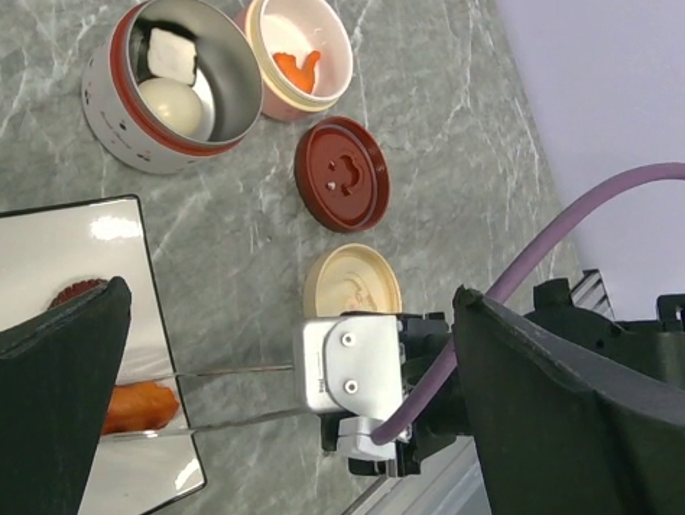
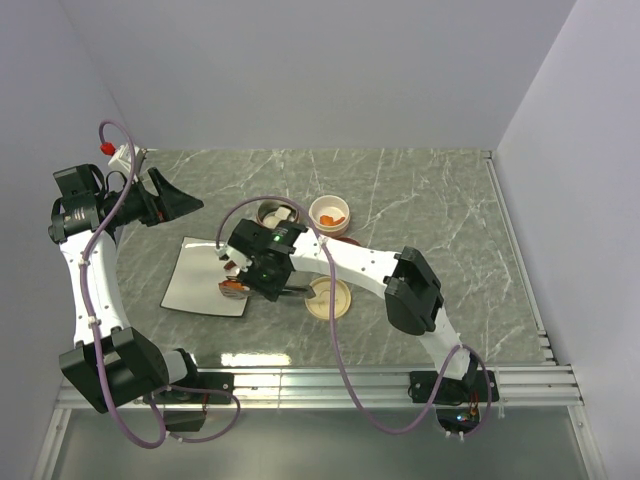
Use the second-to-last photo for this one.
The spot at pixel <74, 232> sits 36.7 cm from the camera.
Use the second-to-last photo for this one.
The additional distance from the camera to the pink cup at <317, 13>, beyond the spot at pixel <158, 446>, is 13.4 cm.
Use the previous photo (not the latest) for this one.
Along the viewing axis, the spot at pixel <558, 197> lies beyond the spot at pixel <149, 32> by 52.4 cm.
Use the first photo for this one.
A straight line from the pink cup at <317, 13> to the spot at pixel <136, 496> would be 43.2 cm long.
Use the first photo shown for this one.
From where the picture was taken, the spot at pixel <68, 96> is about 39.5 cm away.
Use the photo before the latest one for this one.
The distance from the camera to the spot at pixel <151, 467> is 38.4 cm.
